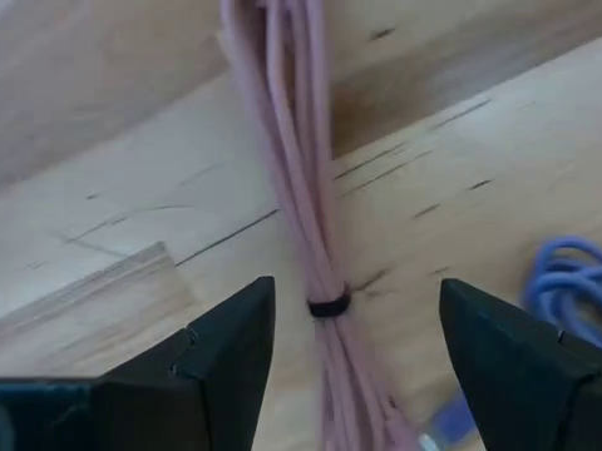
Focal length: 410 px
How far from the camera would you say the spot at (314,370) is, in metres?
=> About 0.141 m from the camera.
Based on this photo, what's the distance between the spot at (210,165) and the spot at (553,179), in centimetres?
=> roughly 10.9 cm
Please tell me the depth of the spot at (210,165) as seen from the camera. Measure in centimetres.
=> 12.6 cm or so.
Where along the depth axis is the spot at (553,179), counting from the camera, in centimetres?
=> 12.7 cm.
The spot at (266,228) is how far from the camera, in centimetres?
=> I'd estimate 13.0 cm.
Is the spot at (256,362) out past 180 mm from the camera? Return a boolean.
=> false
